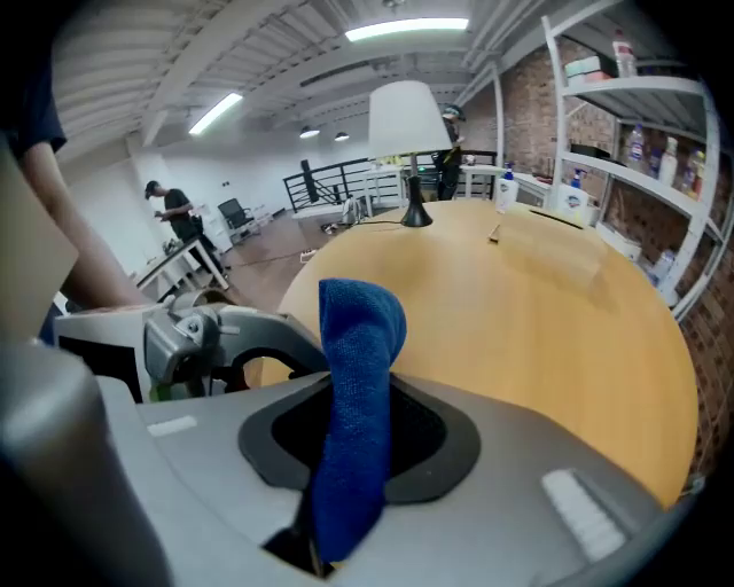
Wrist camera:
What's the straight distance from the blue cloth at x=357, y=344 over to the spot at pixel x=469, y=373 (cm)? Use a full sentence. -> A straight line from the blue cloth at x=357, y=344 to the spot at pixel x=469, y=373 would be 15.7 cm long.
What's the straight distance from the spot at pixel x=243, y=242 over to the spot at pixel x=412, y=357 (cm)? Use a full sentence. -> A straight line from the spot at pixel x=243, y=242 to the spot at pixel x=412, y=357 would be 424.5 cm long.
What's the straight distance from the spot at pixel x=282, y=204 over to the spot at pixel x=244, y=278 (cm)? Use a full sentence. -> A straight line from the spot at pixel x=282, y=204 to the spot at pixel x=244, y=278 would be 320.1 cm long.
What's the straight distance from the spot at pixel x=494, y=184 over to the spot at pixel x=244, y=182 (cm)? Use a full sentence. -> A straight line from the spot at pixel x=494, y=184 to the spot at pixel x=244, y=182 would be 526.8 cm long.
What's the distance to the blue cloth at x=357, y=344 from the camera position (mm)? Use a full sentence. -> The estimated depth of the blue cloth at x=357, y=344 from the camera is 86 mm.
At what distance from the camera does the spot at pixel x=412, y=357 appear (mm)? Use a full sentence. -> The spot at pixel x=412, y=357 appears at a camera distance of 194 mm.
